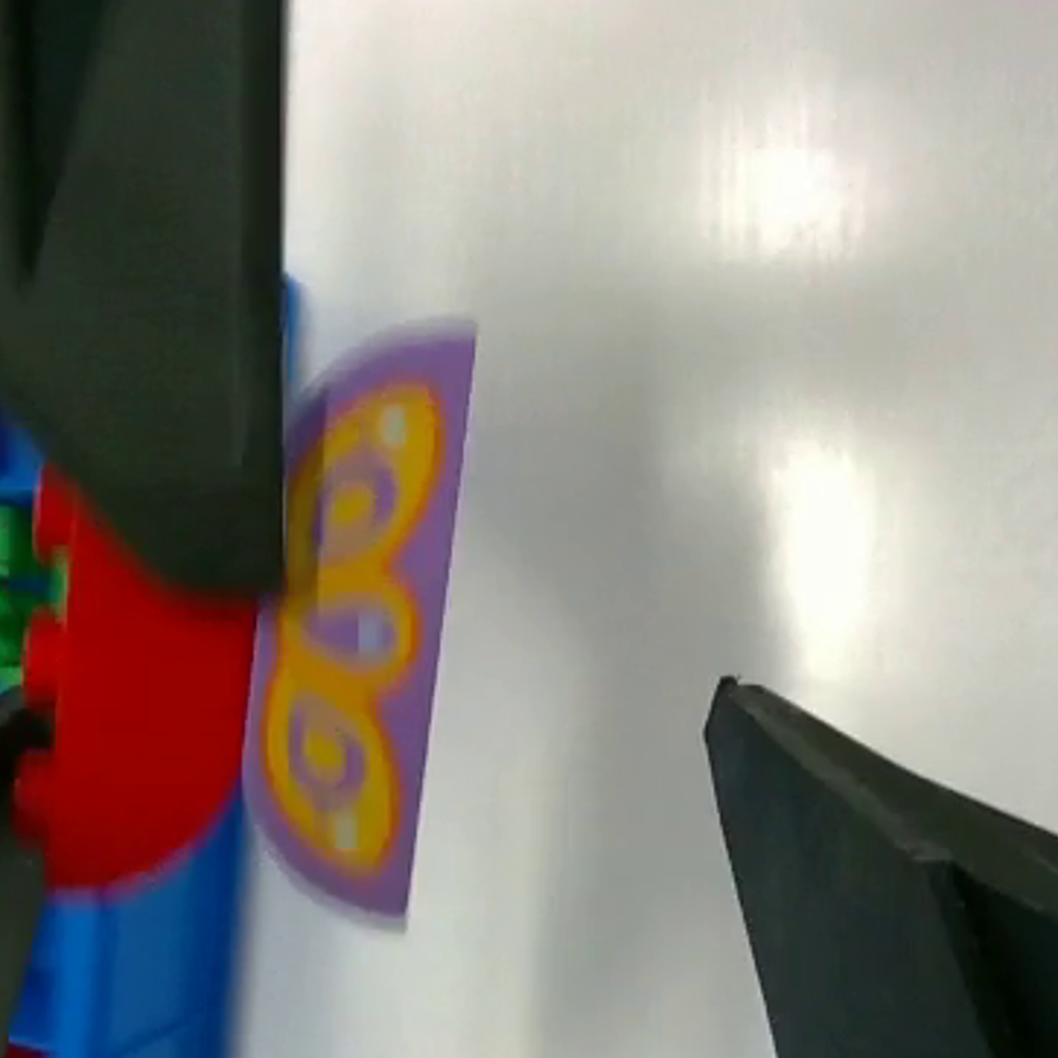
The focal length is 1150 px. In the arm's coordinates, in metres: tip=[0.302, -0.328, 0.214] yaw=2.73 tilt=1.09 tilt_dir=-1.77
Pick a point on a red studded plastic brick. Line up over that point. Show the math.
Red studded plastic brick: pixel (141, 671)
Where the gripper would land: (387, 712)
Error right in the image ~ -0.010 m
Error up in the image ~ 0.002 m
Image right, in the arm's axes = (cos(yaw), sin(yaw)) = (cos(2.73), sin(2.73)) = (-0.916, 0.400)
Image up, in the arm's axes = (-sin(yaw), cos(yaw)) = (-0.400, -0.916)
Move = error right * image right + error up * image up = -0.010 * (-0.916, 0.400) + 0.002 * (-0.400, -0.916) = (0.008, -0.006) m
Goal = tip + move = (0.302, -0.328) + (0.008, -0.006) = (0.310, -0.334) m
Distance to move = sqrt(0.008**2 + (-0.006)**2) = 0.010 m
Lined up before the move (within 0.02 m)? 0.010 < 0.02, so yes
